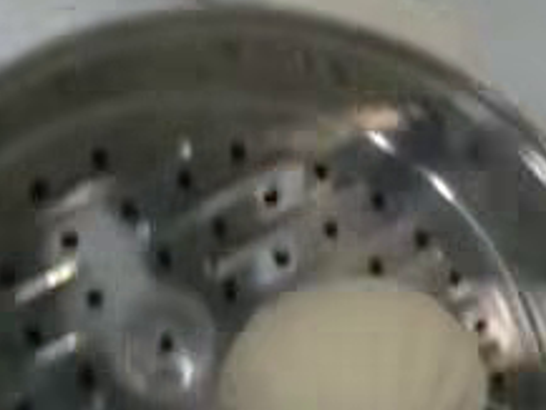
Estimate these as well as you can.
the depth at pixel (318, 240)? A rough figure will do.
13 inches.
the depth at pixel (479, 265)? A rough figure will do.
13 inches.
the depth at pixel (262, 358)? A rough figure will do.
9 inches.
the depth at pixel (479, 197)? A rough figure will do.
13 inches.
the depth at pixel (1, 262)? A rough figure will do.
12 inches.
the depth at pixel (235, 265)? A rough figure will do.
13 inches.
